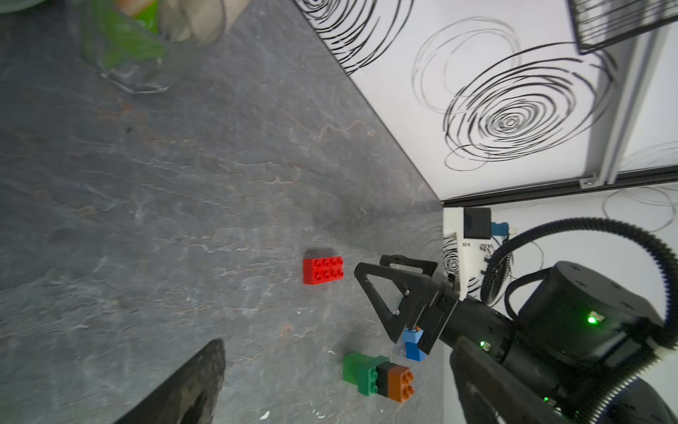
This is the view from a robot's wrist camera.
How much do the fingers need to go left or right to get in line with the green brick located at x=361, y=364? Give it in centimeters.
3.6 centimeters to the right
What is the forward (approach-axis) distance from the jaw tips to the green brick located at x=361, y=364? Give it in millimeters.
152 millimeters
